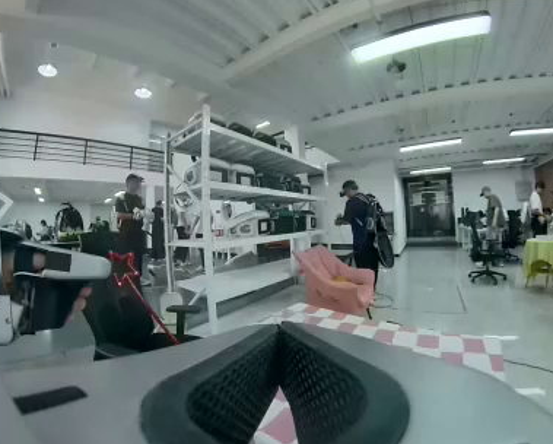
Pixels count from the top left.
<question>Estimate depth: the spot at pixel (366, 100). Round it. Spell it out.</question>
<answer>Three hundred centimetres.</answer>
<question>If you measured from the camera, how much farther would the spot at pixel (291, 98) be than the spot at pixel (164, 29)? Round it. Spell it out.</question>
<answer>One hundred forty-seven centimetres.</answer>
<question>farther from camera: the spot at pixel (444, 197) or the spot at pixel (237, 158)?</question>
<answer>The spot at pixel (444, 197).</answer>
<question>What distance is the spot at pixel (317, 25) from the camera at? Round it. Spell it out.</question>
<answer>One hundred forty-six centimetres.</answer>
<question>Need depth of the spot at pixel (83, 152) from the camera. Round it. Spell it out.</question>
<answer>Five hundred thirty-nine centimetres.</answer>
